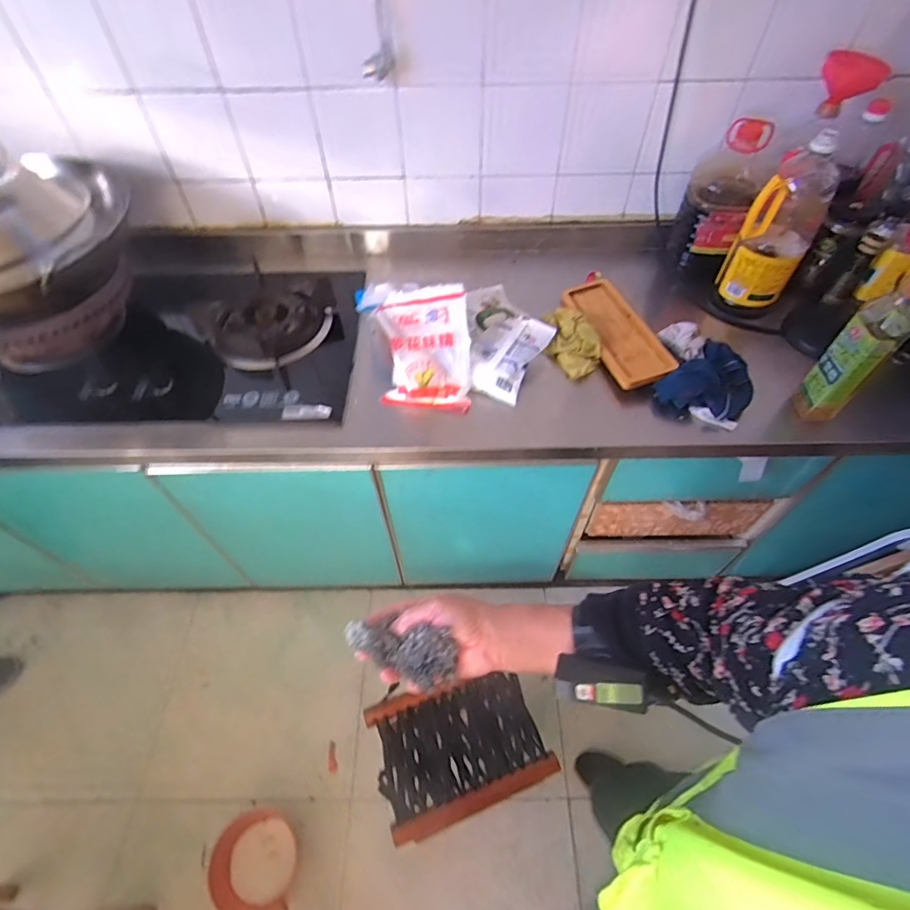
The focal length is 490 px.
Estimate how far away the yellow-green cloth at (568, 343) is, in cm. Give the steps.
Opposite edges: (571, 308), (572, 381)
Real size ≈ 13.4 cm
Size in pixels = sqrt((572 - 571)^2 + (381 - 308)^2) = 73 px
Distance from the camera = focal length * real size / size in pixels = 490 * 13.4 / 73 = 89.9 cm
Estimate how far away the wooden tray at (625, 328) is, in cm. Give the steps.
Opposite edges: (584, 282), (655, 382)
Real size ≈ 23.2 cm
Size in pixels = sqrt((655 - 584)^2 + (382 - 282)^2) = 123 px
Distance from the camera = focal length * real size / size in pixels = 490 * 23.2 / 123 = 92.4 cm
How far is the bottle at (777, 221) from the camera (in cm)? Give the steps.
Opposite edges: (831, 128), (736, 310)
Real size ≈ 37.8 cm
Size in pixels = sqrt((831 - 736)^2 + (310 - 128)^2) = 205 px
Distance from the camera = focal length * real size / size in pixels = 490 * 37.8 / 205 = 90.4 cm
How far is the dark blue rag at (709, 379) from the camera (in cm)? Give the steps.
Opposite edges: (654, 387), (753, 387)
Real size ≈ 17.1 cm
Size in pixels = 753 - 654 = 99 px
Distance from the camera = focal length * real size / size in pixels = 490 * 17.1 / 99 = 84.6 cm
